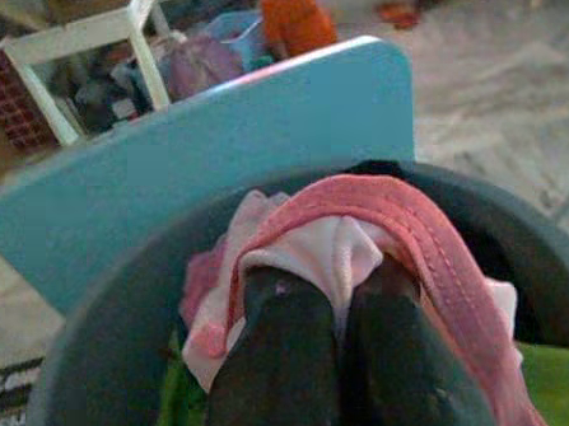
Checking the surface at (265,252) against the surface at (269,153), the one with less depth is the surface at (265,252).
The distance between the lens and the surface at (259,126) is 424 mm.
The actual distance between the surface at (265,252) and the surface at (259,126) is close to 344 mm.
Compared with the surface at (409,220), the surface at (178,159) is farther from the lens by 319 mm.
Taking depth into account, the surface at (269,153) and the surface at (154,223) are 110 mm apart.
